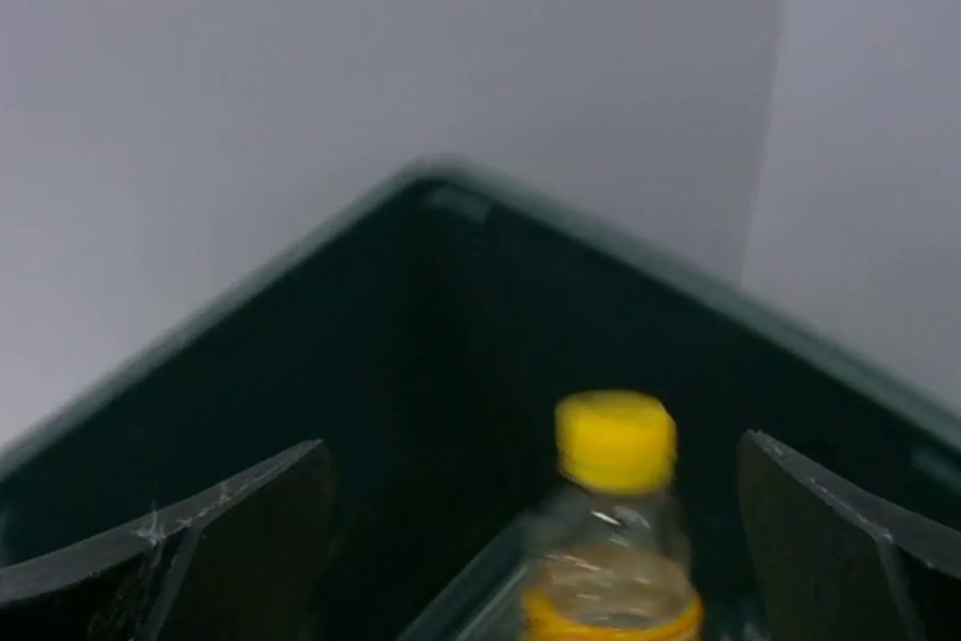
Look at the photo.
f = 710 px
If you want to line up with the bin @ <431, 339>, is it a left or a right move? Tell me briefly.
Left, no doubt.
Depth of the bin @ <431, 339> from the viewer? Answer in a sentence.
It's roughly 40.2 cm from the lens.
